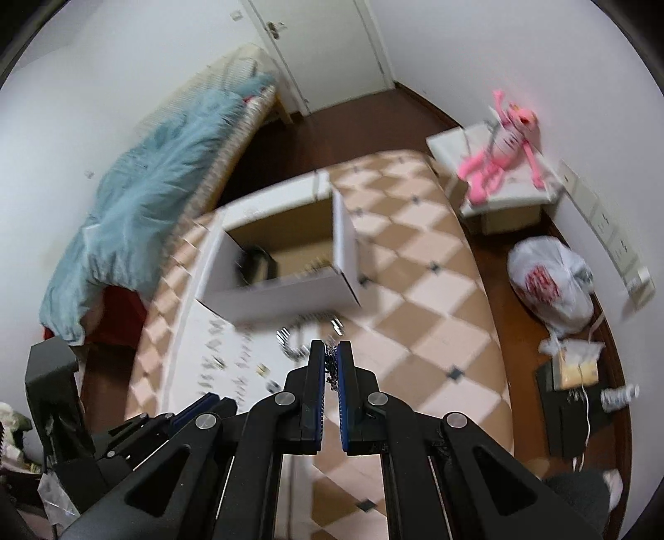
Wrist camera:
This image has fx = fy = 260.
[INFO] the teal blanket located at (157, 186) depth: 22 in.
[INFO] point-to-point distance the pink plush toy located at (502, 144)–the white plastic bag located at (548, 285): 18 in.
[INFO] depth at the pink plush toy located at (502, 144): 22 in.
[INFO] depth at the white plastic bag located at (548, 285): 17 in.
